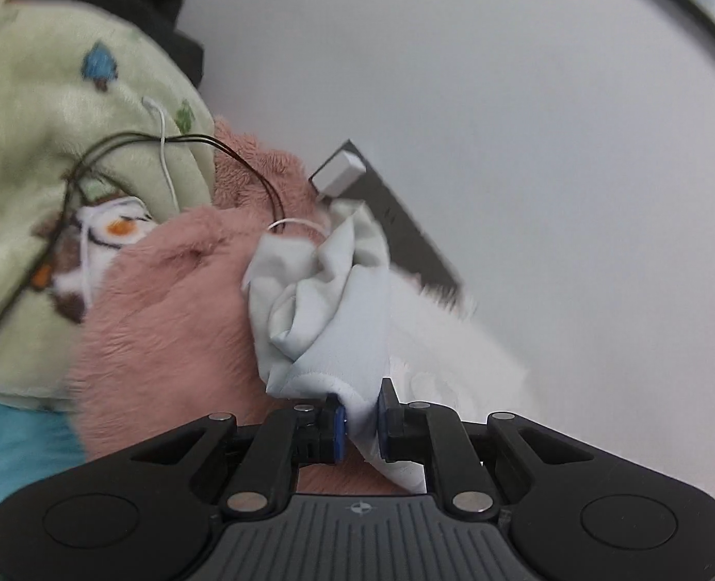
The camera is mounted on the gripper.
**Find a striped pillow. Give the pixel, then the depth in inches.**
There isn't a striped pillow in this view.

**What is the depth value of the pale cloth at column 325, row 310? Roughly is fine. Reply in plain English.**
6 in, roughly.

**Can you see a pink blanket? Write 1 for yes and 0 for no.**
1

